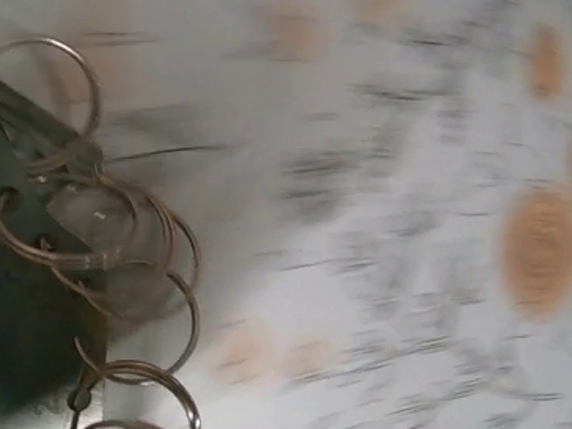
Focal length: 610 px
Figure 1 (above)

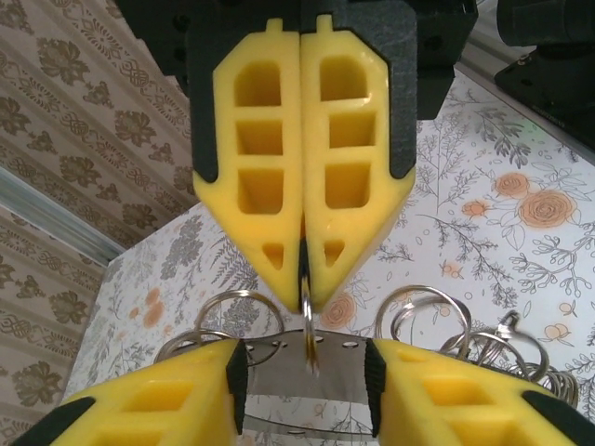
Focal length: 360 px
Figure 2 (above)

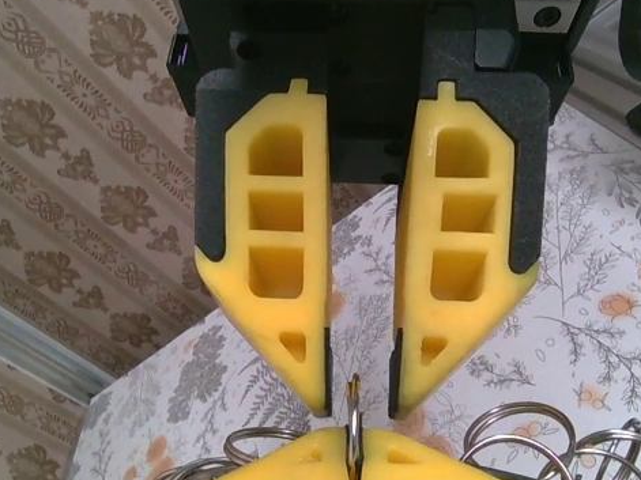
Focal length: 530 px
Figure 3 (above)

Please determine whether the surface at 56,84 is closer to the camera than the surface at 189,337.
Yes
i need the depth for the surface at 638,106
Roughly 438 mm.
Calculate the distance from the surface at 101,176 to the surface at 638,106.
It comes to 568 mm.
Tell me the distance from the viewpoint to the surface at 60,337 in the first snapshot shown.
Somewhere near 101 mm.
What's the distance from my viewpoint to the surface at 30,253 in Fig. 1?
The camera is 98 mm from the surface at 30,253 in Fig. 1.
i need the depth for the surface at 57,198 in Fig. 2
About 689 mm.
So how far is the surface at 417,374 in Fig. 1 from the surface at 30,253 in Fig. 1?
About 101 mm, straight-line.
